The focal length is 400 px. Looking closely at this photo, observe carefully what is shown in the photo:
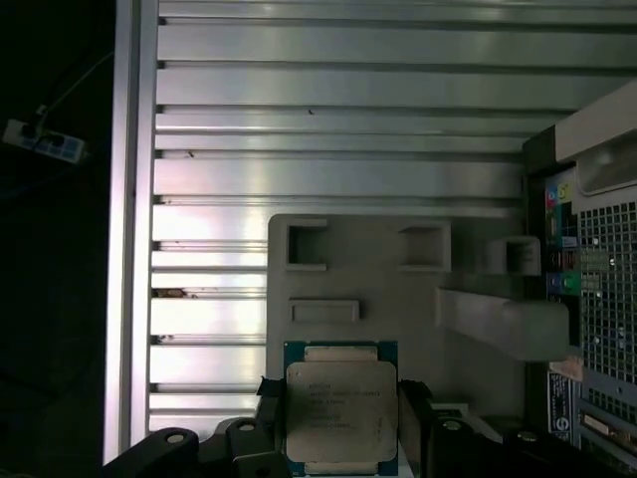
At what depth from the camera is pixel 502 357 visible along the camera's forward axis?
329 mm

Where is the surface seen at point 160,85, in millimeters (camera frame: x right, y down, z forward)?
(-136, -139, 342)

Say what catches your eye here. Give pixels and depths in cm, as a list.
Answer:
- grey fixture tray (367,269): 33.0 cm
- cpu (341,413): 15.0 cm

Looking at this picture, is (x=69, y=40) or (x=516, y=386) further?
(x=69, y=40)

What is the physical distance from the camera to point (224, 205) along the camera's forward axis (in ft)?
1.108

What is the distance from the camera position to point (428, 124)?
34.5 centimetres

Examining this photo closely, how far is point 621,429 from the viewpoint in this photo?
25.9cm

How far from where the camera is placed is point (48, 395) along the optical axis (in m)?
1.091

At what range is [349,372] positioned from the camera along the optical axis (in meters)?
0.152

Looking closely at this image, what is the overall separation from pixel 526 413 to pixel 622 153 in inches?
8.44

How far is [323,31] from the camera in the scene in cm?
34.7

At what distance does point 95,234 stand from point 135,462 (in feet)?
3.877

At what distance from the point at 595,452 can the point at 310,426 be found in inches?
10.58

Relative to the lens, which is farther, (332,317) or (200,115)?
(200,115)

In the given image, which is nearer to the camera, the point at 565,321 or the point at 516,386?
the point at 565,321

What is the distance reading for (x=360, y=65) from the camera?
13.69 inches

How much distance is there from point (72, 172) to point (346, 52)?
1.064 m

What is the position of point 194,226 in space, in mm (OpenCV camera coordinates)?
(-104, -16, 337)
